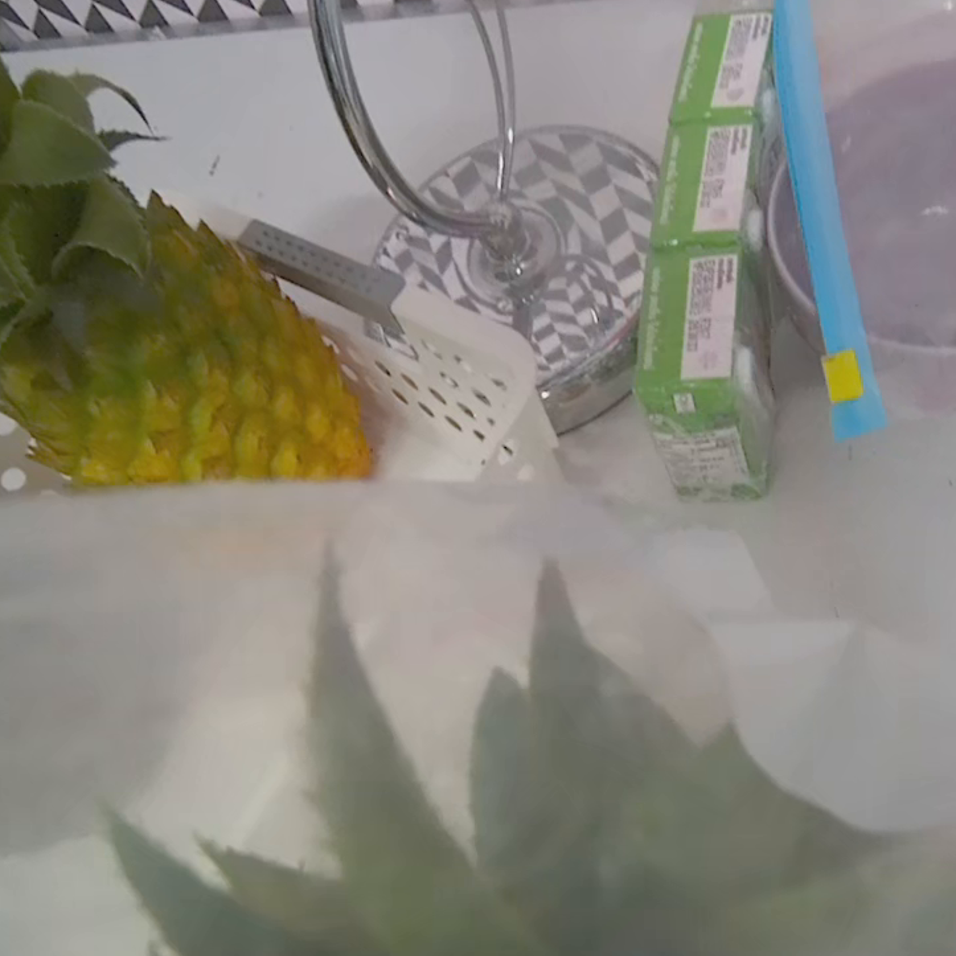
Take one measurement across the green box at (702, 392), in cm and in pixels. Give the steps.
Real span ~ 7.6 cm
Endpoints: (695, 248), (708, 499)
Apparent span = sqrt((708 - 695)**2 + (499 - 248)**2) = 251 px
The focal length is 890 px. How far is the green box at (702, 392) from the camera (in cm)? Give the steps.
Depth = focal length * real span / apparent span = 890 * 7.6 / 251 = 26.9 cm
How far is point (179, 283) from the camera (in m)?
0.245
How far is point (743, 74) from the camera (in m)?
0.298
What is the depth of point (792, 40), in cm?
29.5
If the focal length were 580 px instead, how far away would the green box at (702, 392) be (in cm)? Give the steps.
Depth = focal length * real span / apparent span = 580 * 7.6 / 251 = 17.6 cm
